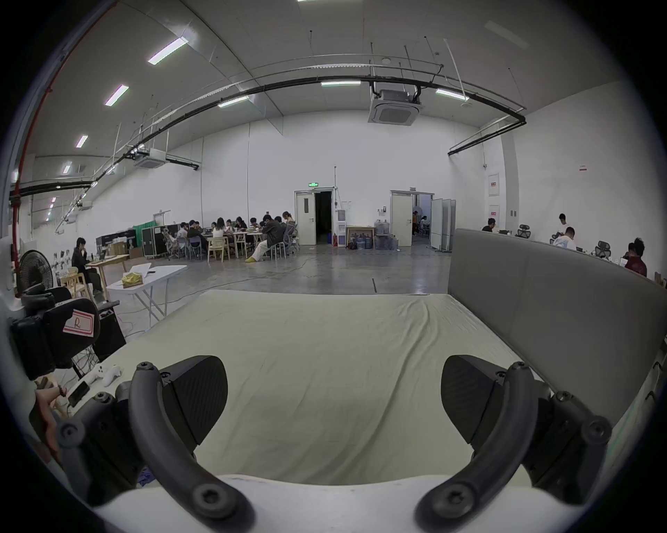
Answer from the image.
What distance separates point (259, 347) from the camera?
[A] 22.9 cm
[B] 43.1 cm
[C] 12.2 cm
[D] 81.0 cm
D
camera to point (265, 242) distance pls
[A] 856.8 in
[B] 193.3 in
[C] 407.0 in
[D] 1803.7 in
B
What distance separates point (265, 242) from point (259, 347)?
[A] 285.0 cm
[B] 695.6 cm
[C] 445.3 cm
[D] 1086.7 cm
C
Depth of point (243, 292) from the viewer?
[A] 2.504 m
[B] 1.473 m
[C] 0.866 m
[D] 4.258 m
B
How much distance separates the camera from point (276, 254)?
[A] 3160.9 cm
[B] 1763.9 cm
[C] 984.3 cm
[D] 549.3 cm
D
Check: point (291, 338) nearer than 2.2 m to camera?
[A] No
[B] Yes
B
